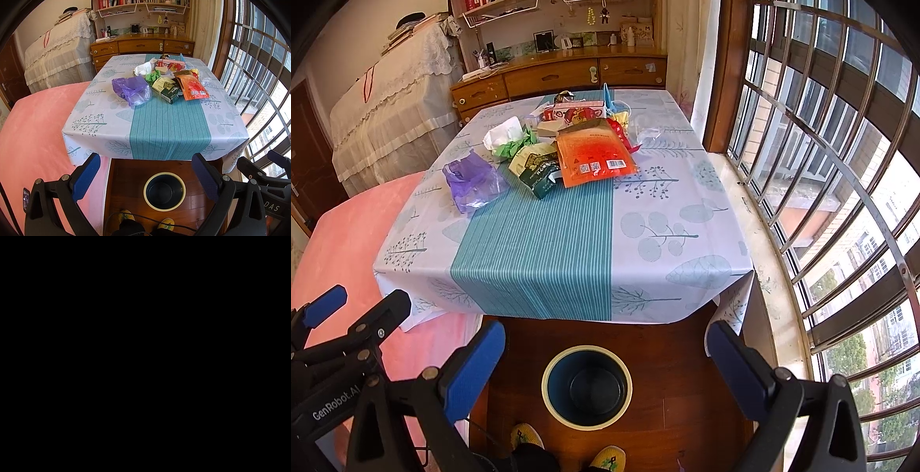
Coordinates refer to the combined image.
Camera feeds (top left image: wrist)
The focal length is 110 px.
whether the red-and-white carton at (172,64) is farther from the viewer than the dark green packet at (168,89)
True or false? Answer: true
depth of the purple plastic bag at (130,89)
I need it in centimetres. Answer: 33.3 centimetres
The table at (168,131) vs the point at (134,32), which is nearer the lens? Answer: the table at (168,131)
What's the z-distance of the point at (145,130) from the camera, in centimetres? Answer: 29.6 centimetres
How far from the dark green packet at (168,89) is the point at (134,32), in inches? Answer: 55.9 inches
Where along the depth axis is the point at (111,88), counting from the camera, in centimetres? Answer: 41.9 centimetres
